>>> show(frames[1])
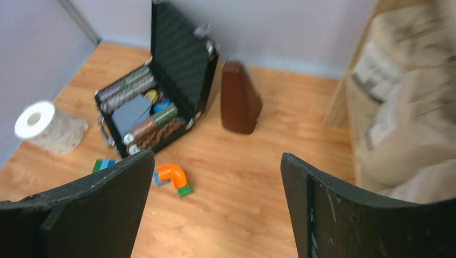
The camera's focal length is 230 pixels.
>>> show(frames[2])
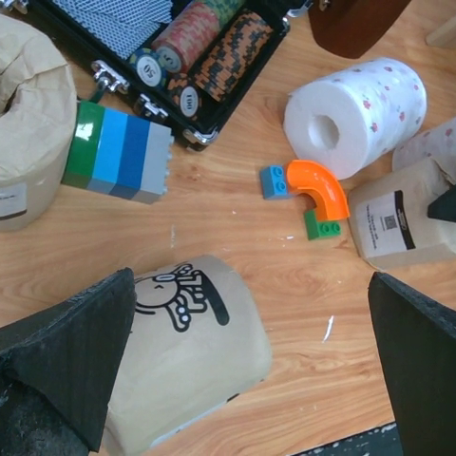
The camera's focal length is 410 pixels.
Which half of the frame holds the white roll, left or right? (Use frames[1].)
left
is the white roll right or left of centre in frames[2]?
right
